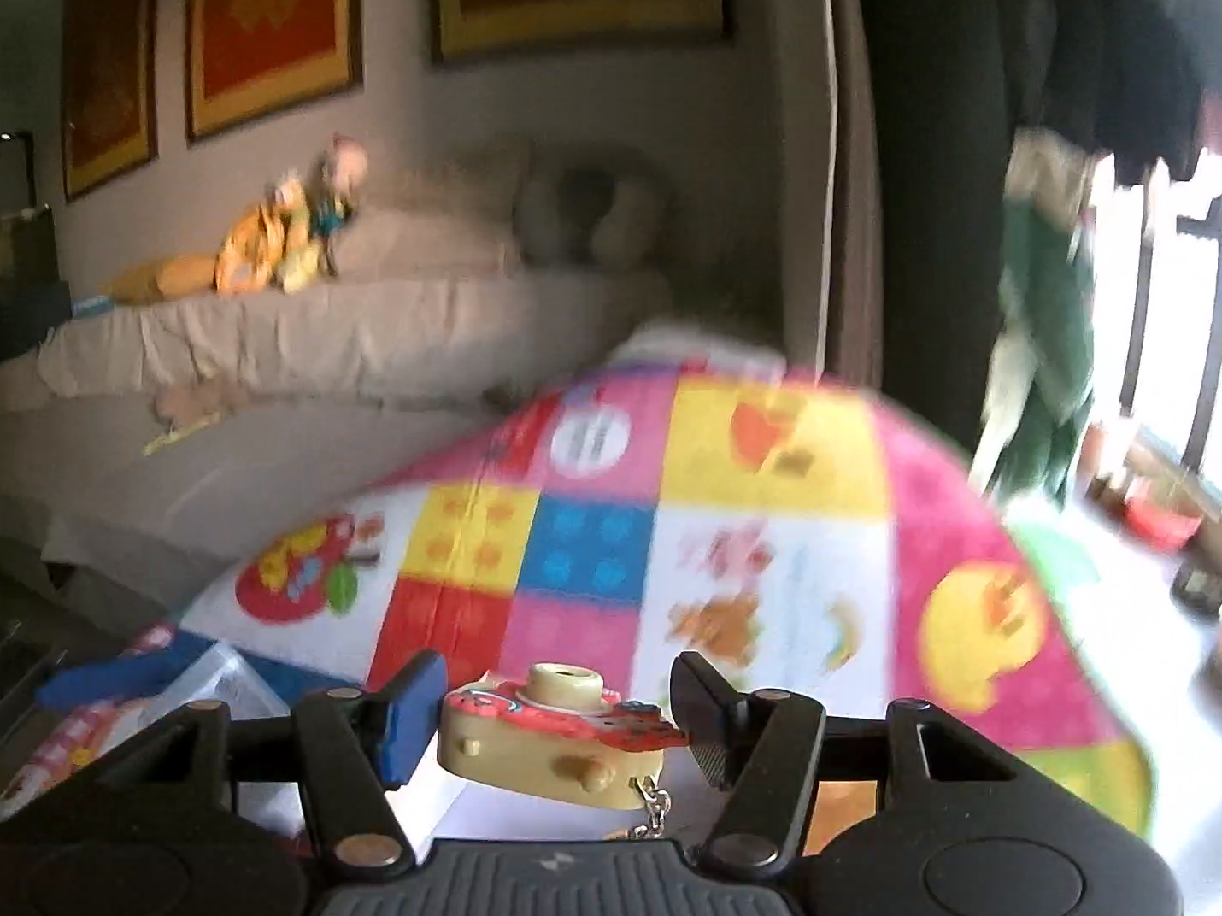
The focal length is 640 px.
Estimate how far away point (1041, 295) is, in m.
0.966
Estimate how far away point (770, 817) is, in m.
0.062
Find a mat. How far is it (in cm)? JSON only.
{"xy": [719, 533], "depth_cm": 49.7}
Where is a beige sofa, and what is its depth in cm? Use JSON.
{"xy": [308, 344], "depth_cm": 137.2}
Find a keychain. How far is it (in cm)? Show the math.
Position in the image: (556, 734)
Edge pixels: (441, 706), (665, 756)
Size in the image = √((665 − 441)² + (756 − 706)²) = 230 px
Real size ≈ 4.7 cm
Depth = focal length × real size / size in the image = 640 × 4.7 / 230 = 13.1 cm
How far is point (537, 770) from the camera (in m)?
0.122
